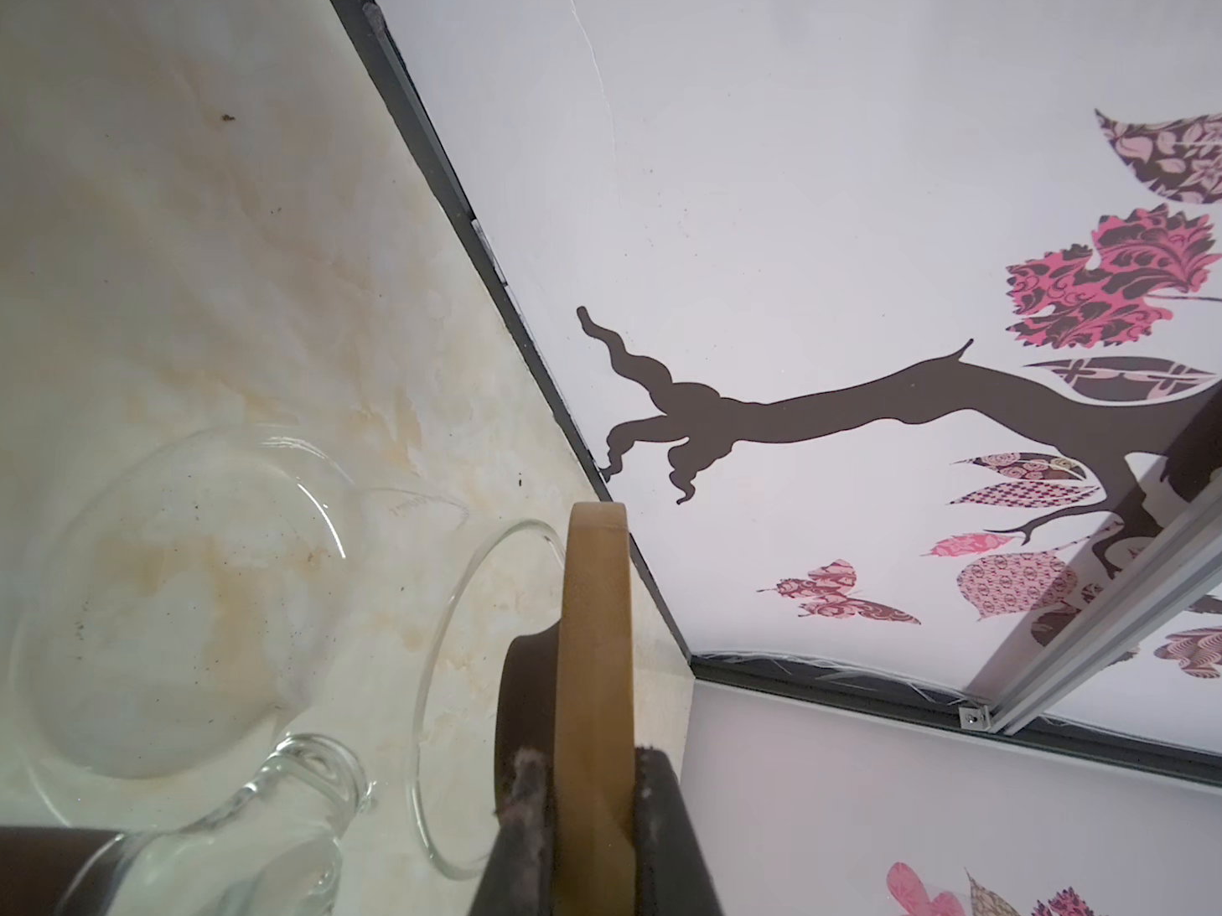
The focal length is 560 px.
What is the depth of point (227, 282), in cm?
17.7
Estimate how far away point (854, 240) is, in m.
0.29
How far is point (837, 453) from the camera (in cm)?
45.2
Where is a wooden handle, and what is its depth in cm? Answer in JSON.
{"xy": [596, 868], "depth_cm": 7.6}
